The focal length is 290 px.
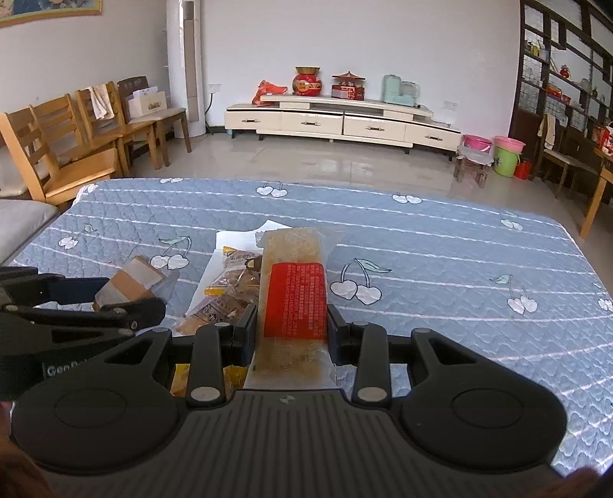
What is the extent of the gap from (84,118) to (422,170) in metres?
2.510

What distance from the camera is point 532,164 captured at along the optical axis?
2132 mm

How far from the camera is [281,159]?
217.7 cm

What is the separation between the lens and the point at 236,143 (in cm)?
256.0

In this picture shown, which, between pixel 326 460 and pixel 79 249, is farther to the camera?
pixel 79 249

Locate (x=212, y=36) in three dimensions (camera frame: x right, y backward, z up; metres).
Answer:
(-0.914, -2.218, 2.187)

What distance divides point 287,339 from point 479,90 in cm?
303.3

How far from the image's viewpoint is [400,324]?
286 millimetres

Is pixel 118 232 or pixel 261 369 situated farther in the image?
pixel 118 232

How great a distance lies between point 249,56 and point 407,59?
1524 millimetres

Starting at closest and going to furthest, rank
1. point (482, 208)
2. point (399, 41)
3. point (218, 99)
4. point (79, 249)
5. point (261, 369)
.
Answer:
1. point (261, 369)
2. point (79, 249)
3. point (482, 208)
4. point (399, 41)
5. point (218, 99)

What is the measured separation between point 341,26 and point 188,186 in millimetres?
2460

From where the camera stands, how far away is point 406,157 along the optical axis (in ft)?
7.632

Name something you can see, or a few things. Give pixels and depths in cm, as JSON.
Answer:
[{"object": "red label", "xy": [297, 302], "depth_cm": 12.7}]

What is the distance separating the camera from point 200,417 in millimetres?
49

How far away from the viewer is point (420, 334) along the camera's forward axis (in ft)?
0.272

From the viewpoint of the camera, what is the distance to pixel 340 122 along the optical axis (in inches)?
92.58

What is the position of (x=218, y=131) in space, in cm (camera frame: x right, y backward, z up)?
(-89.4, -282.5, 127.3)
